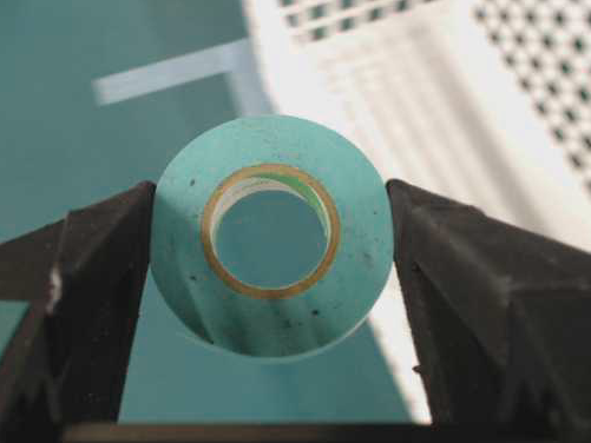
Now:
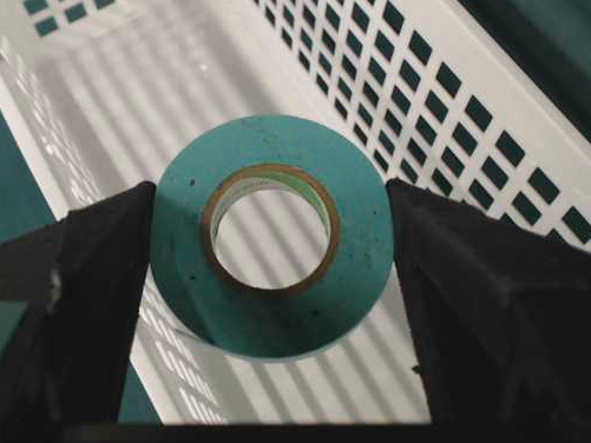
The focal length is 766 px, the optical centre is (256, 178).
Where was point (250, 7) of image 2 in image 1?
[487, 50]
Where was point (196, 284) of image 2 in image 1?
moved
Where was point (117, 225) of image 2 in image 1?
on the gripper
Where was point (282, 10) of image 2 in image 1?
[529, 59]
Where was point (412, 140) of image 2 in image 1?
out of view
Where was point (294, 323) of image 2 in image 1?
moved
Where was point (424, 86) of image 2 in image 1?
out of view
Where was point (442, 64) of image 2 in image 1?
out of view
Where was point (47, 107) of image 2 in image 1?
hidden
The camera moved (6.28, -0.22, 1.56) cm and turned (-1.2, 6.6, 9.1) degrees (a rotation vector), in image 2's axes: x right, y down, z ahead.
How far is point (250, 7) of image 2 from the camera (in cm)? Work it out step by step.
Same point in image 1: (487, 50)
Lens distortion: small
Without the rotation = (487, 50) rotated by (1.2, -6.6, -9.1) degrees = (371, 10)
Parallax in x = 371 − 250 = 121 px
Pixels from centre = 371 − 256 = 115 px
Depth = (focal length × move right − pixels from centre × move ahead) ÷ parallax = (766 × 6.28 − 115 × 1.56) ÷ 121 = (4810.48 − 179.4) ÷ 121 = 4631.08 ÷ 121 = 38.3 cm
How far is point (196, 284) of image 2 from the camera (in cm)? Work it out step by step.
Same point in image 1: it moved, so can't triangulate
Depth by eye ≈ 14.9 cm
